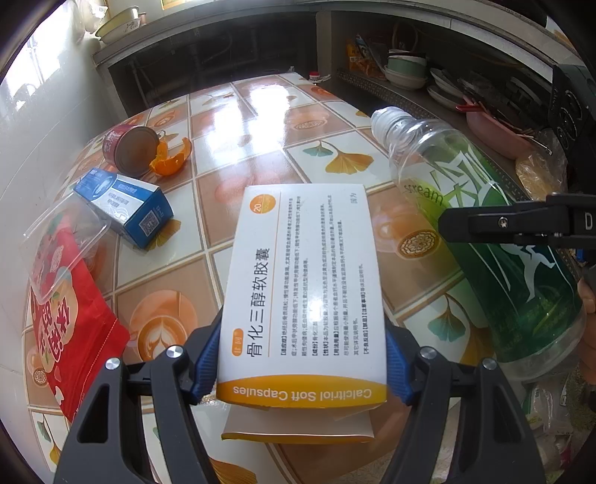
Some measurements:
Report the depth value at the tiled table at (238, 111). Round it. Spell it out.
Twenty-nine centimetres.
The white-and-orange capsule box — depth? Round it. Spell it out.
Nine centimetres.
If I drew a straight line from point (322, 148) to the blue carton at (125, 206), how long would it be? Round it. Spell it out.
Nineteen centimetres.
